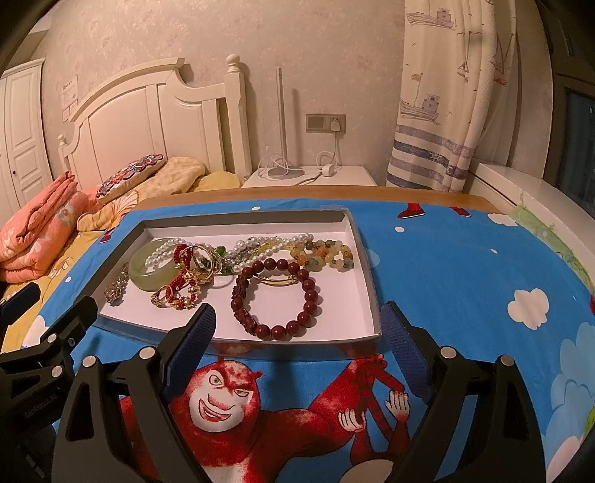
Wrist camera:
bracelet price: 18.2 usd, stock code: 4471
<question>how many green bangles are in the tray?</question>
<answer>there is one green bangle.</answer>
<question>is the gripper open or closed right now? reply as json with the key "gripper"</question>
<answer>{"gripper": "open"}</answer>
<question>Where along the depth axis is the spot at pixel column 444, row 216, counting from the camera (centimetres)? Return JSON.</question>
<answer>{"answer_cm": 30.9}</answer>
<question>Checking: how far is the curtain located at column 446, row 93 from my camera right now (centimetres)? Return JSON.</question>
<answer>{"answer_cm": 48.8}</answer>
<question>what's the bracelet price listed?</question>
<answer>the bracelet price is 18.2 usd.</answer>
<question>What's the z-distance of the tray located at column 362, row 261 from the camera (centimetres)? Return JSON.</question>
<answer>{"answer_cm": 19.9}</answer>
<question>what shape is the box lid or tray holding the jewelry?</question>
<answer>rectangular with low sides</answer>
